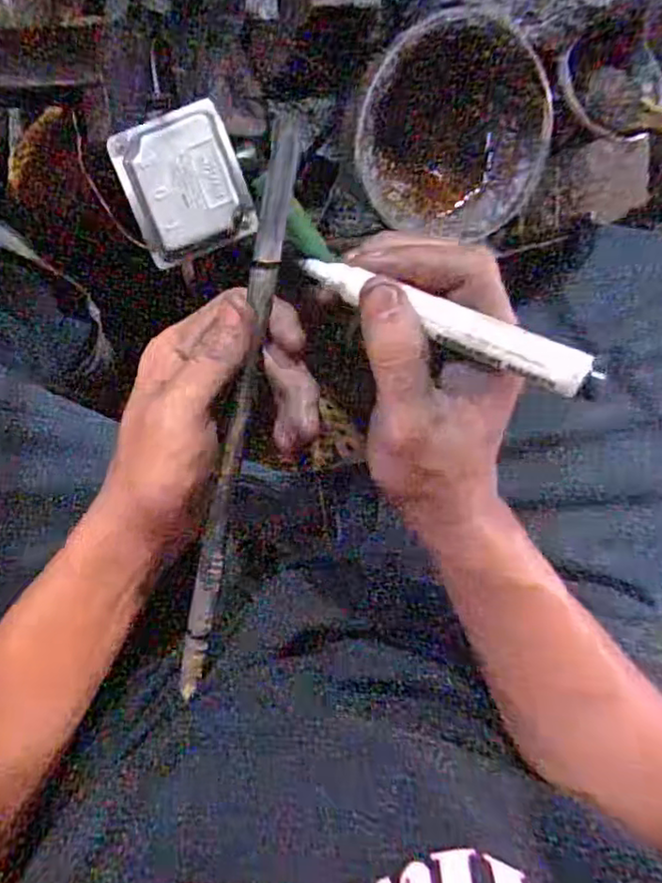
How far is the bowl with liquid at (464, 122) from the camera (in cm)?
39.2
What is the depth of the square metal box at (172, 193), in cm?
40.4
